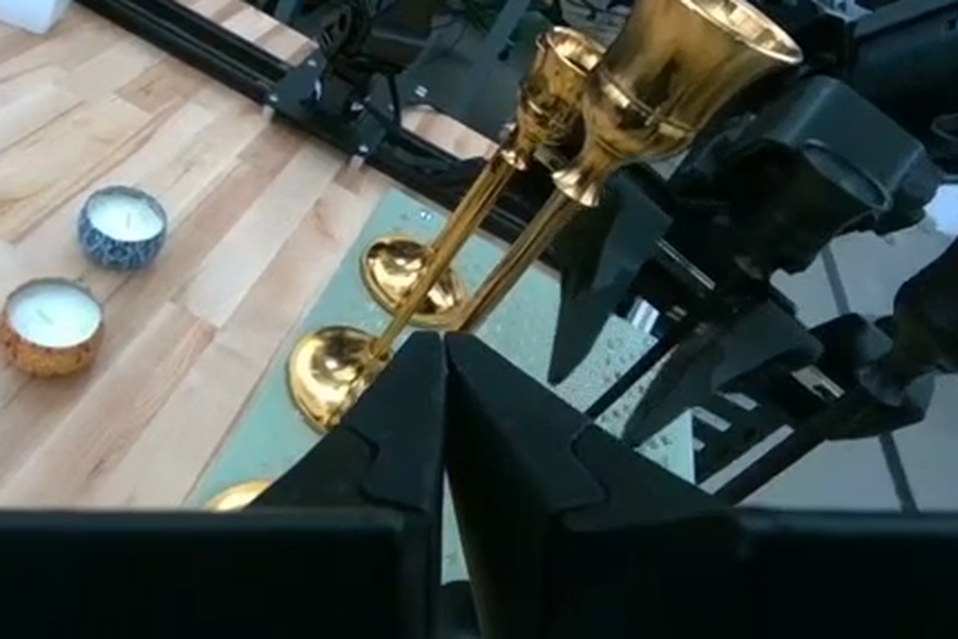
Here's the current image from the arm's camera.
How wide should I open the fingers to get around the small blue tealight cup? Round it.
About 0.06 meters
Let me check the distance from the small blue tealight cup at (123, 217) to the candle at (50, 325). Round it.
About 0.11 meters
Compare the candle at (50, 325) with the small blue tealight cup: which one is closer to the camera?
The candle
